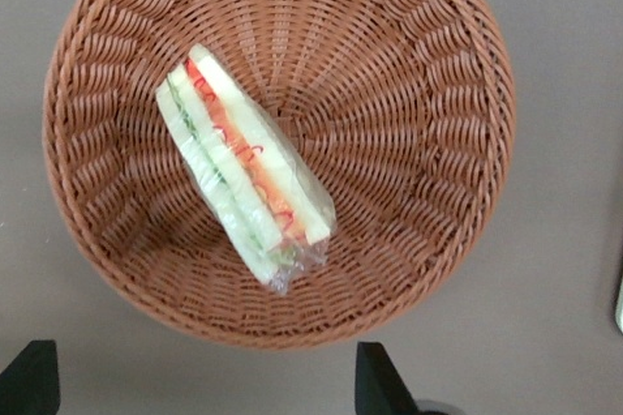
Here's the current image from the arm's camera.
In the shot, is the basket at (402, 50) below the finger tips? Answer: No.
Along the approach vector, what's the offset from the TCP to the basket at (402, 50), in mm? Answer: Approx. 191 mm.
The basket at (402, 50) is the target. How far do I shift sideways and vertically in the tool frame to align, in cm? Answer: 11.5 cm to the right, 11.3 cm up.
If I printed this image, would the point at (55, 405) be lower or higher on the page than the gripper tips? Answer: Lower.
